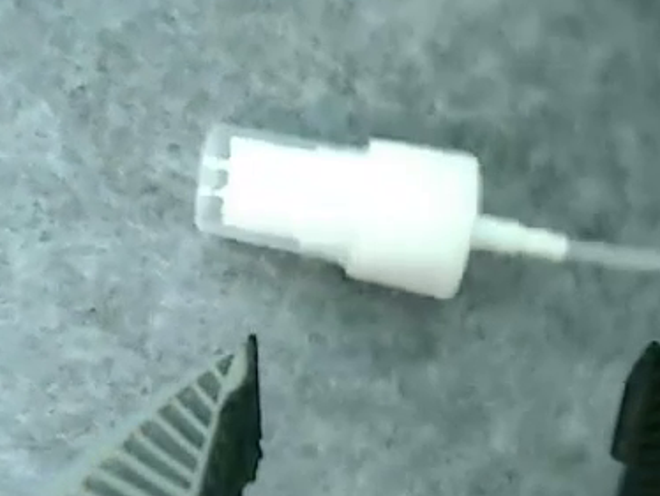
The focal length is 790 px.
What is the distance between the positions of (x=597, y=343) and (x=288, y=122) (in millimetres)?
68

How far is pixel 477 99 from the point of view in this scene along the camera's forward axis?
0.127 m

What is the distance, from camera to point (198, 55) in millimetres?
126

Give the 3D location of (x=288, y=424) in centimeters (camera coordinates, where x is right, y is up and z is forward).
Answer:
(-0.8, -3.4, 15.0)

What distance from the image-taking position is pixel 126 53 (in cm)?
12.6

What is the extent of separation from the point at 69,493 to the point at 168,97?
0.063 metres

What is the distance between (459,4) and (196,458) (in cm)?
7.7

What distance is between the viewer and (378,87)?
0.127 metres

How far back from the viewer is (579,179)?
5.17 inches

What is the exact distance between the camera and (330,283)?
0.139 metres

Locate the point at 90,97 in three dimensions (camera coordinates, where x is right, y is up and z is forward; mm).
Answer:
(-38, 24, 129)

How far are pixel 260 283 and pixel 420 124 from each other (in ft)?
0.128

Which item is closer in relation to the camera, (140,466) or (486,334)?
(140,466)

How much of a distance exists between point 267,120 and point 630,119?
58 millimetres

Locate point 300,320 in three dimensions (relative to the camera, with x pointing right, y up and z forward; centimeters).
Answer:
(-0.5, -1.3, 14.2)

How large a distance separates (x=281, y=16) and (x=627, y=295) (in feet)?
0.246

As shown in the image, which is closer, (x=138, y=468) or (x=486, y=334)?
(x=138, y=468)

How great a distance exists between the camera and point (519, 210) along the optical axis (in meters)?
0.134

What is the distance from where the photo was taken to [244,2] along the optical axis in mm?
123

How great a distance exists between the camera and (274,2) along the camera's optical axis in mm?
123
